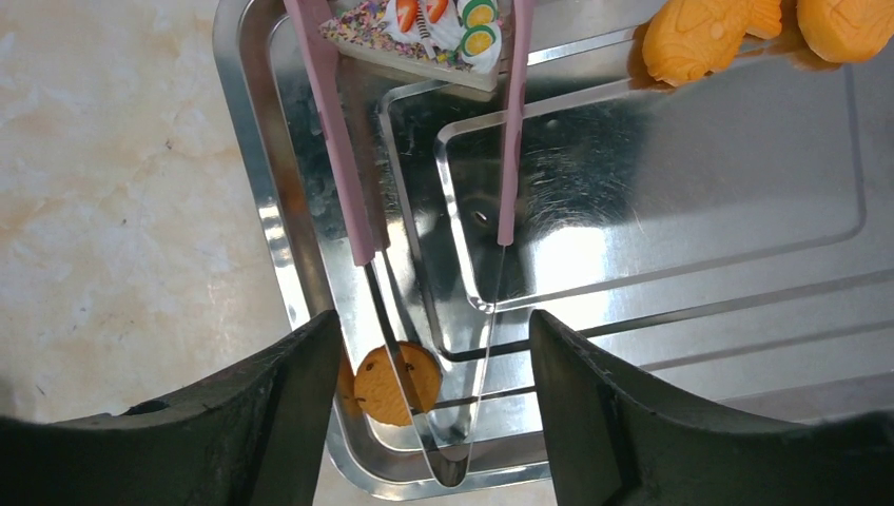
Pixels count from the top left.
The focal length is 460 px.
Operator: To switch this shot from landscape to portrait, suppose you rotate it a quarter turn to the right, clockwise. Would the orange pastry at (846, 25) then sit below or above the sprinkled cake slice at (389, 32)?
Robot: below
Operator: If the photo were rotated 90 degrees clockwise, would the round orange cookie at (376, 389) appear above or below the orange pastry at (846, 25)?
Robot: above
Operator: For someone looking through this camera's viewfinder, is the metal tray at (702, 248) on their right or left?
Robot: right
